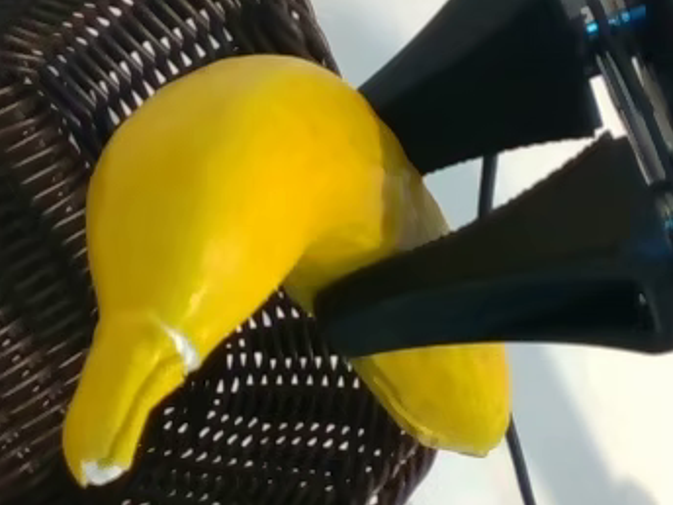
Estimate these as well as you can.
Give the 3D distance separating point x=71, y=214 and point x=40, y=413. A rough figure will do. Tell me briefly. Just about 58 millimetres.
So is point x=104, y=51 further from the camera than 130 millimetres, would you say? yep
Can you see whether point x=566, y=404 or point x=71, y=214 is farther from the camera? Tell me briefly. The more distant is point x=566, y=404.
